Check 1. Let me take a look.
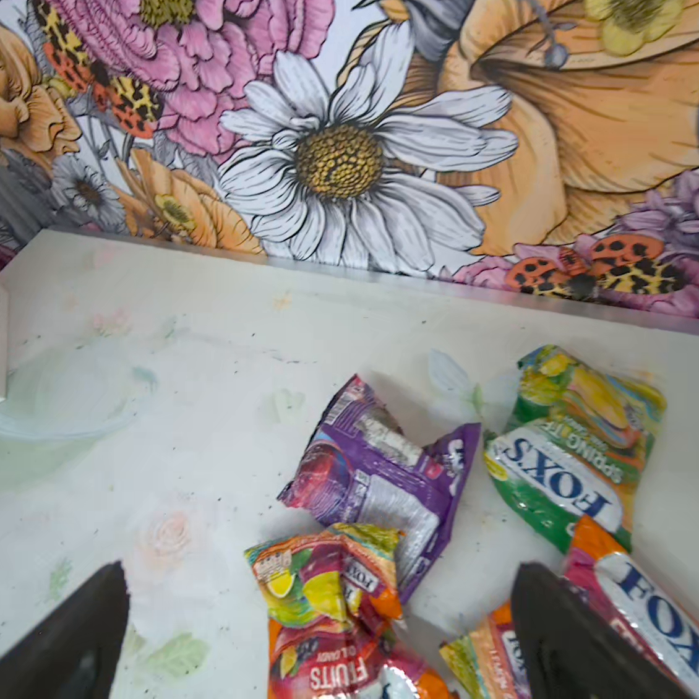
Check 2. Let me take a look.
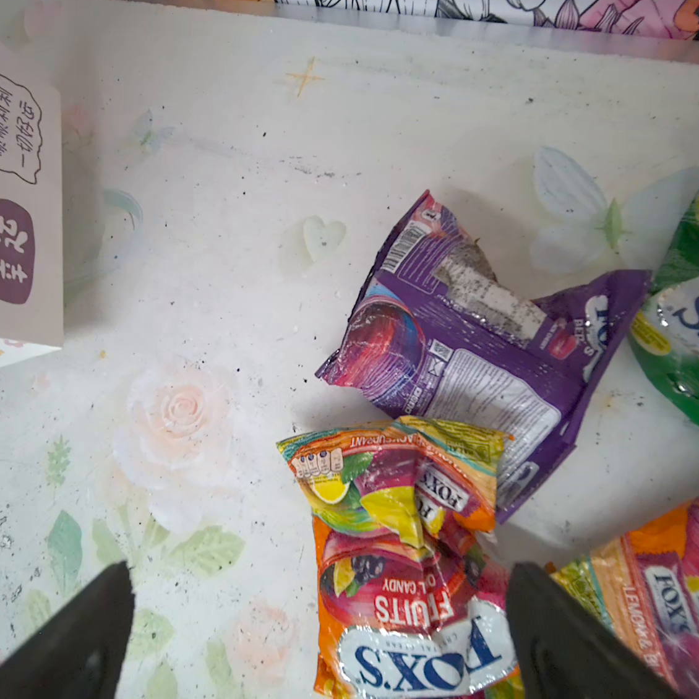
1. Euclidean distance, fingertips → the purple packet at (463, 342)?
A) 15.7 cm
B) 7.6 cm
A
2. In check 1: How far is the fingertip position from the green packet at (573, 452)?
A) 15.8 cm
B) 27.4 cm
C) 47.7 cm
B
